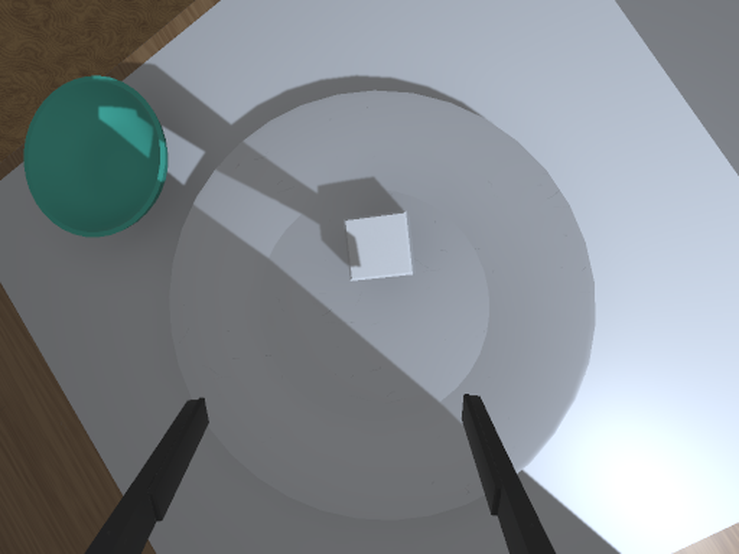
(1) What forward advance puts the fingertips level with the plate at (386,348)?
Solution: 0.095 m
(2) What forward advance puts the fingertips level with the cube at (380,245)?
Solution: 0.087 m
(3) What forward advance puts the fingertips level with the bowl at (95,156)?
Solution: 0.166 m
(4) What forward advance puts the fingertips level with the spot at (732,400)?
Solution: 0.063 m
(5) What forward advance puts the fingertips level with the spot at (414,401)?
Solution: 0.082 m
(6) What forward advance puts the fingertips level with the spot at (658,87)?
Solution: 0.125 m
